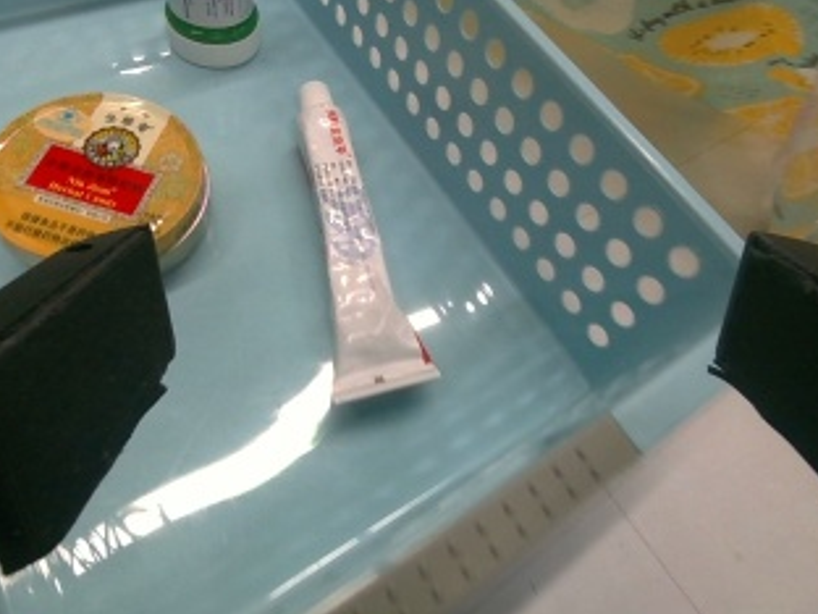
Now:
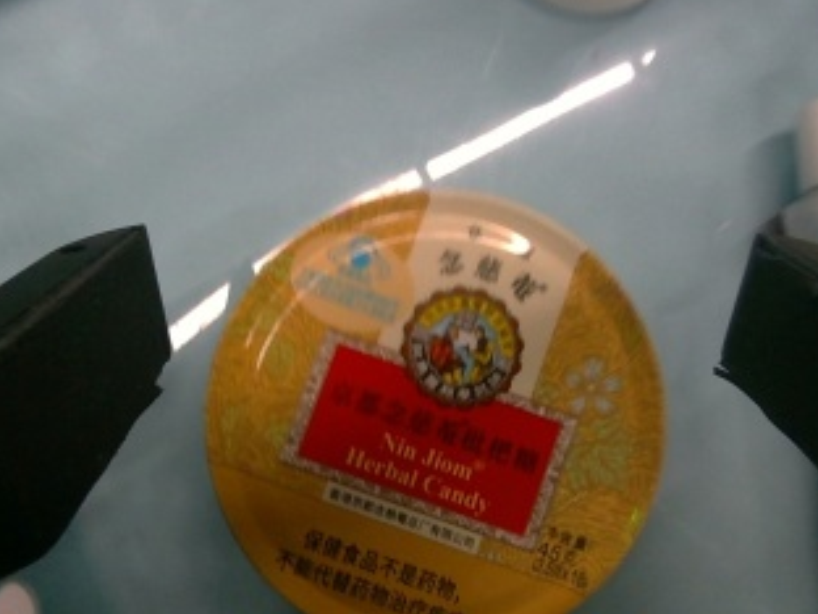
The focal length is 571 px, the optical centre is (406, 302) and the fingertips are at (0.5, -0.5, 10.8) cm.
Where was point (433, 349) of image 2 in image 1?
[98, 148]
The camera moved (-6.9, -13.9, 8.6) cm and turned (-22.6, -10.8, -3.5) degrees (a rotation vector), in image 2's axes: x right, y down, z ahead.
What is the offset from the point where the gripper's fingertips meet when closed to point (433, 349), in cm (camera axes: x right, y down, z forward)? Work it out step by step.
In image 1: (98, 148)
Lens distortion: small
Corrected for the turn = (98, 148) rotated by (22.6, 10.8, 3.5) degrees = (196, -130)
Disparity in y = -130 - 349 = -479 px
Pixels from centre = -130 - 302 = -432 px
Depth = (focal length * move down - pixels from centre * move ahead) / disparity = (571 * (-13.9) - (-432) * 8.6) / (-479) = (-7936.9 - (-3715.2)) / (-479) = -4221.7 / (-479) = 8.8 cm
Right of the camera = (x - centre x) * depth / focal length = (433 - 406) * 8.8 / 571 = 0.4 cm
Down from the camera = (y - centre y) * depth / focal length = (349 - 302) * 8.8 / 571 = 0.7 cm
From the fingertips = (right, down, depth) - fingertips = (0.4, 0.7, 8.8) - (0.5, -0.5, 10.8) = (-0.1, 1.2, -2.0) cm
Would the fingertips close on that exact spot? yes
